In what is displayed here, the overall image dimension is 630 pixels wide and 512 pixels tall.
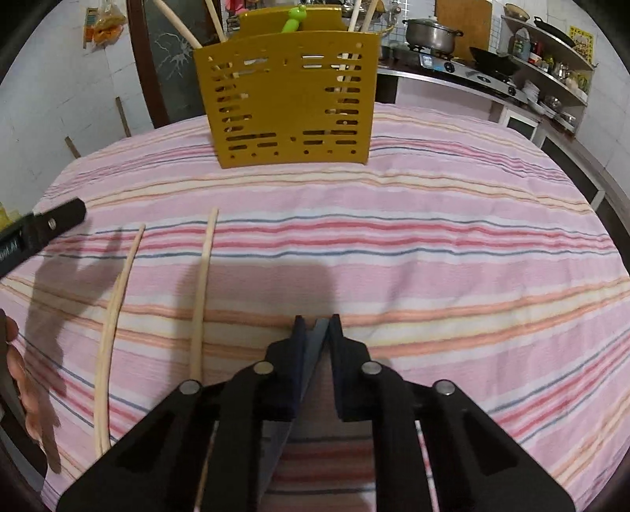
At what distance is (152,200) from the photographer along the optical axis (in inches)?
7.72

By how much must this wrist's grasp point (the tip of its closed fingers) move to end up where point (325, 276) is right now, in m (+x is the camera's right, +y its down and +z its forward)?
(0.005, -0.026, 0.013)

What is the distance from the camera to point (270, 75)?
154 mm

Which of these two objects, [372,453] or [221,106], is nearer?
[372,453]

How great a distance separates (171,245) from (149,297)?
0.144 ft

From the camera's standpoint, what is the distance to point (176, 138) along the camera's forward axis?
28.0 cm

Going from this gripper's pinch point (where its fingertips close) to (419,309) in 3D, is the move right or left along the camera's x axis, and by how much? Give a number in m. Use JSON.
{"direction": "right", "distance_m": 0.057}

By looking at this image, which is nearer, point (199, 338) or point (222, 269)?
point (199, 338)

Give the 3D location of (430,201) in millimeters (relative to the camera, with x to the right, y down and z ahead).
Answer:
(94, -48, 181)

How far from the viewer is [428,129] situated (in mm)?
270

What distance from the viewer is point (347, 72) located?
0.502 ft

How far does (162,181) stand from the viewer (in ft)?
0.70

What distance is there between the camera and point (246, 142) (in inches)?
8.10

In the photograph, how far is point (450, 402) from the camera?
0.06 metres

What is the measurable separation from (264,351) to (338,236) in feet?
0.28

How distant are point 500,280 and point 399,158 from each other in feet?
0.51

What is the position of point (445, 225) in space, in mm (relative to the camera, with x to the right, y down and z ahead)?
(99, -25, 165)

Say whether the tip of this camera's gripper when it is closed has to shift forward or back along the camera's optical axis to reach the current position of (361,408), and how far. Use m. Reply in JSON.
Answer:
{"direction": "back", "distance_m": 0.063}

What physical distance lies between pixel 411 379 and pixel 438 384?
43 mm

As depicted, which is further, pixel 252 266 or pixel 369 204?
pixel 369 204

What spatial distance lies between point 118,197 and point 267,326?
0.24 meters

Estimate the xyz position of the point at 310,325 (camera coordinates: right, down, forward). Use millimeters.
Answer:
(-3, 35, 125)

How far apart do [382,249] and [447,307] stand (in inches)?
2.19

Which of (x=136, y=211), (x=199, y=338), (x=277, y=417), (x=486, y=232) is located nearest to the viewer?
(x=277, y=417)

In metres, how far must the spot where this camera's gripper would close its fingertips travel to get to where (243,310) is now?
0.04

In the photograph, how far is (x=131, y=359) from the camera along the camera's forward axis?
0.354 ft

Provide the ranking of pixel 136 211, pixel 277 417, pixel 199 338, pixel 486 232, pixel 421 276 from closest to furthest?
pixel 277 417 → pixel 199 338 → pixel 421 276 → pixel 486 232 → pixel 136 211
